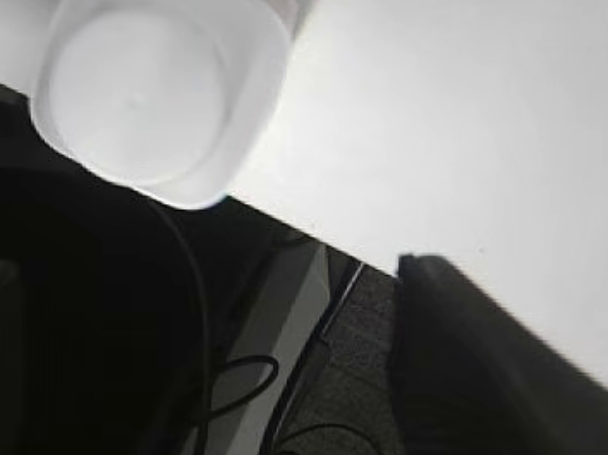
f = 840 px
Of the spot at pixel (389, 296) and the spot at pixel (212, 81), which sits deeper in the scene?
1. the spot at pixel (389, 296)
2. the spot at pixel (212, 81)
1
How far does the camera sit from the cap near (136, 100)?
1. 7.1 cm
2. 18.0 cm
3. 11.3 cm
4. 28.6 cm
2
Please tell me the depth of the spot at pixel (425, 445) as seen from the camera.
1. 11.2 cm
2. 20.0 cm
1
the depth at the spot at pixel (121, 143)?
1. 18.3 cm
2. 10.0 cm
1
nearer the camera? the spot at pixel (177, 57) or the spot at pixel (277, 127)
1. the spot at pixel (177, 57)
2. the spot at pixel (277, 127)
1
Give me the range from the camera to the spot at pixel (567, 435).
1. 3.3 cm
2. 5.2 cm
3. 8.0 cm
4. 12.5 cm
3
